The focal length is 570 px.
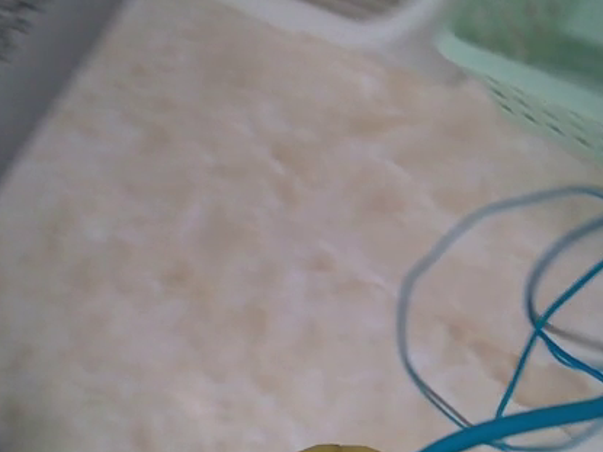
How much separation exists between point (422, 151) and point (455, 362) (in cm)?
12.7

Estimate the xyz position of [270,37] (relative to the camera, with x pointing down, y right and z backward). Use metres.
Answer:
(-0.144, -0.023, -0.449)

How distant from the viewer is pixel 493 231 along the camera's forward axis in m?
0.301

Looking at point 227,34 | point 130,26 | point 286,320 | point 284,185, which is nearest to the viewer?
point 286,320

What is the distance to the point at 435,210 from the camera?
32.3 cm

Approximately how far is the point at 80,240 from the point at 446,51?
34.6 cm

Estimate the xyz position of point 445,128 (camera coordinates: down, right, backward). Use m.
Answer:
(-0.058, 0.086, -0.339)

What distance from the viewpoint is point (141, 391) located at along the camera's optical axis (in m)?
0.388

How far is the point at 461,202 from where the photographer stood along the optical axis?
0.316 meters

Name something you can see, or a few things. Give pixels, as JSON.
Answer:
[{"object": "blue cable", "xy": [571, 413]}]

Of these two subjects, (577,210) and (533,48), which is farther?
(533,48)

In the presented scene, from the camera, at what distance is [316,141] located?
1.271 feet

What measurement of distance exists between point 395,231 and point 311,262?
0.057 meters

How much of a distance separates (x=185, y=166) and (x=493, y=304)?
261 mm

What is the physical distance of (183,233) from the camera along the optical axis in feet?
1.385

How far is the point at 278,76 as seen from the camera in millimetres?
430

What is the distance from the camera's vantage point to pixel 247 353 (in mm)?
354
